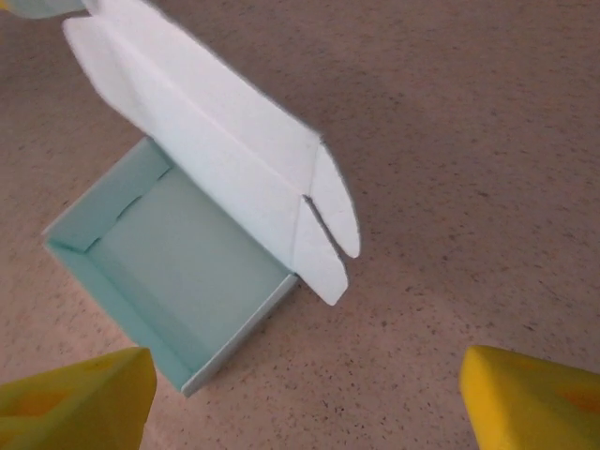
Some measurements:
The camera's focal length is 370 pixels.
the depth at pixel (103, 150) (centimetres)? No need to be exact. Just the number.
32
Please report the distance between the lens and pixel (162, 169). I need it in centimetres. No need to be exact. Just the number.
30
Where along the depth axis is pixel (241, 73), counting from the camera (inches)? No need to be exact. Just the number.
13
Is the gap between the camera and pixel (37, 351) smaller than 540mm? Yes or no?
yes
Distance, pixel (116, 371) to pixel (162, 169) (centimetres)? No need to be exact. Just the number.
25
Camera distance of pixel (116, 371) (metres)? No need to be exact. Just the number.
0.08
